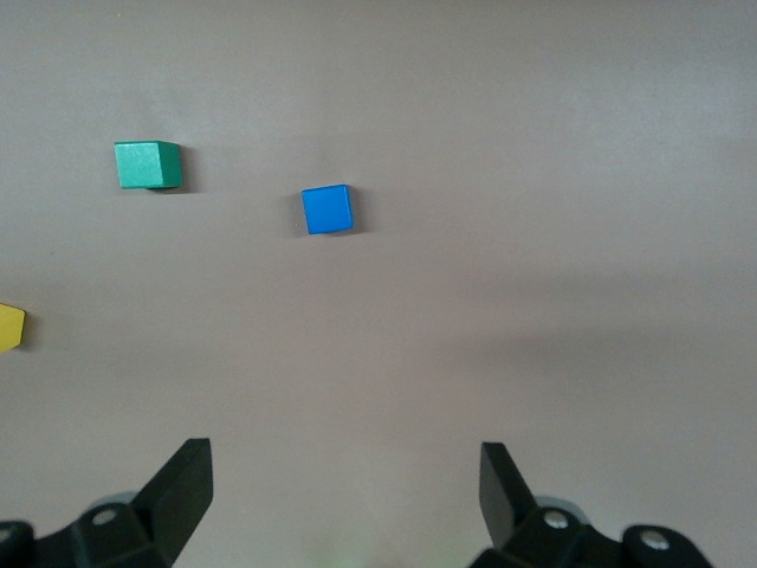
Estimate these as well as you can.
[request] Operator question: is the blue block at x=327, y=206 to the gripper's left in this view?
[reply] Yes
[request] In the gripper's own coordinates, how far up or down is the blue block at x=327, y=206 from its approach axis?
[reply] 10.7 cm up
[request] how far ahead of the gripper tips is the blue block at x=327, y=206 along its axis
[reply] Around 35.4 cm
